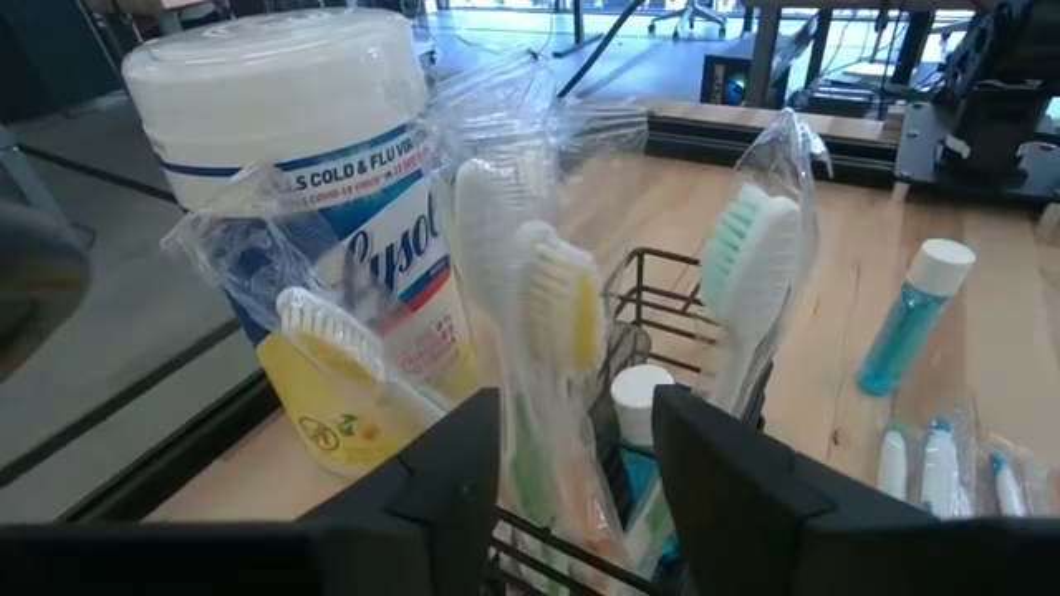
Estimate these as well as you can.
max dimension of the small bottle at column 944, row 262: 4 inches
nearest to cam (the toothbrush at column 752, row 245|the small bottle at column 944, row 262): the toothbrush
